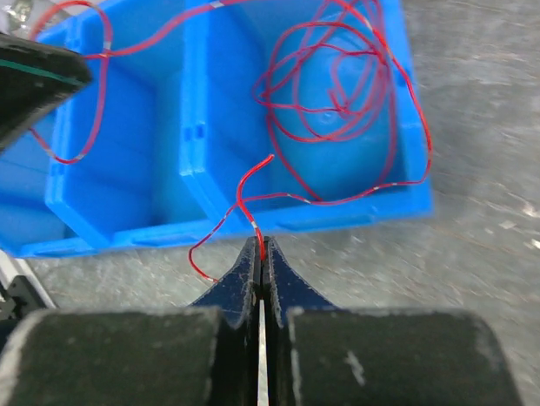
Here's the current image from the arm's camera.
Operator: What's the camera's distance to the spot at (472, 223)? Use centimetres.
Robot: 26.1 cm
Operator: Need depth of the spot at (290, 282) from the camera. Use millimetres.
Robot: 95 mm
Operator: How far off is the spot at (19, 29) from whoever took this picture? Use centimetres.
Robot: 38.0 cm
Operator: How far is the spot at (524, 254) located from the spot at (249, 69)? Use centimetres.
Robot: 27.5 cm
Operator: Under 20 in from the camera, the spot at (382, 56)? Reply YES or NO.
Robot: YES
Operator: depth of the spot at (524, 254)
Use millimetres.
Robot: 243 mm
